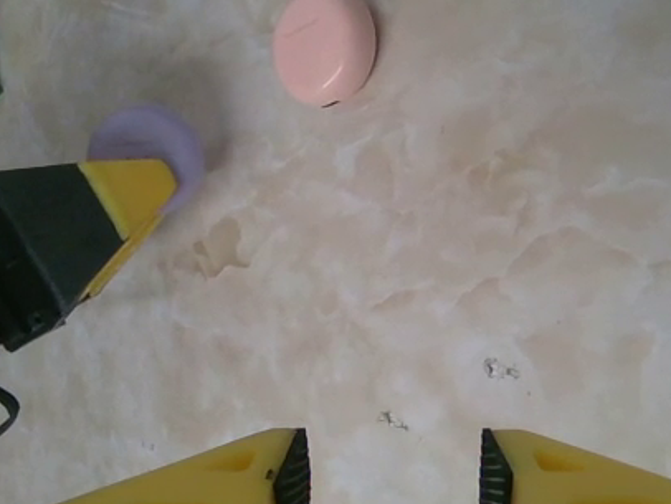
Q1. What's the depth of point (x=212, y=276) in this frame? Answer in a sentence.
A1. The camera is 0.337 meters from point (x=212, y=276).

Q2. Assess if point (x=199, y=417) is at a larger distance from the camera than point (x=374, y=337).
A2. yes

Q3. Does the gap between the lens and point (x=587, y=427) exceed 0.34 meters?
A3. no

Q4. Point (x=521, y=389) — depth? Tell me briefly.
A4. 0.217 meters from the camera.

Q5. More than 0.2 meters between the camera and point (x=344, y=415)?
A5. yes

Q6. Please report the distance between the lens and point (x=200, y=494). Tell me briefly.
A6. About 0.074 meters from the camera.

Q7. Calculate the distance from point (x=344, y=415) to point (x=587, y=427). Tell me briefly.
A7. approx 0.106 meters

